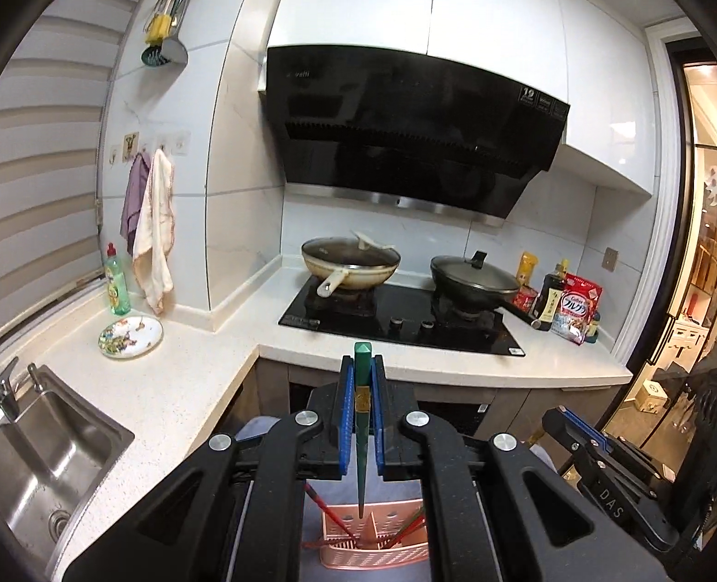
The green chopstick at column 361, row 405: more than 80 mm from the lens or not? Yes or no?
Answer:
Yes
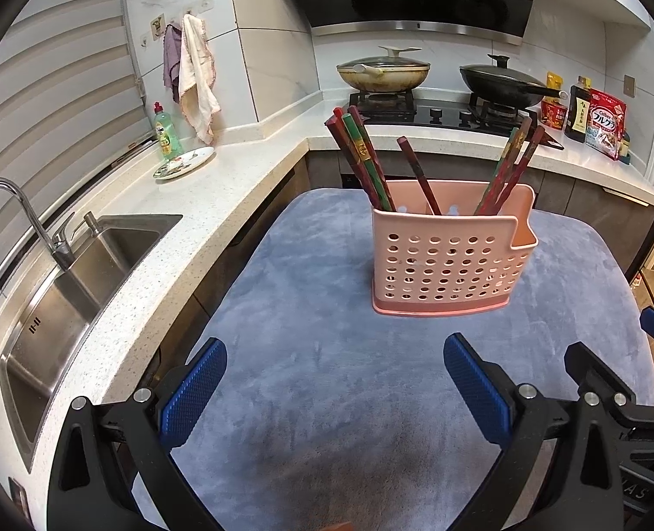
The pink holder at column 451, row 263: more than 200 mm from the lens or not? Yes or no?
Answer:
Yes
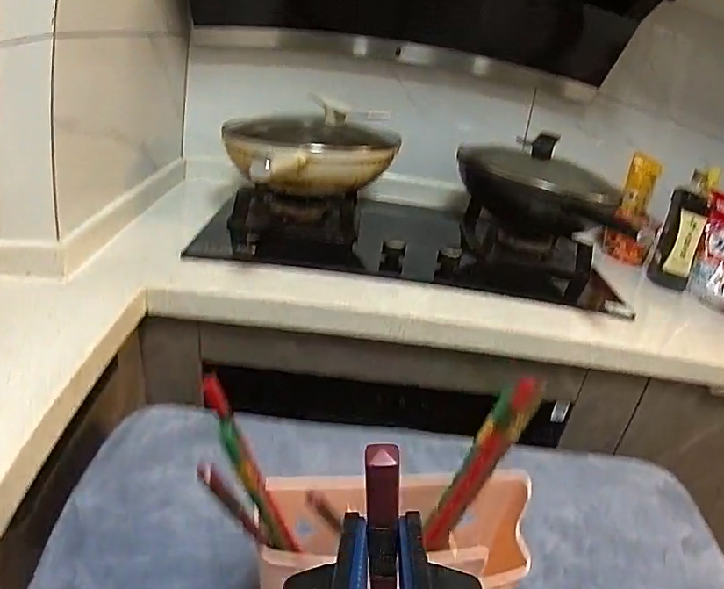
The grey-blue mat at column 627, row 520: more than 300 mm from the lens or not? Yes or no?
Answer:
Yes
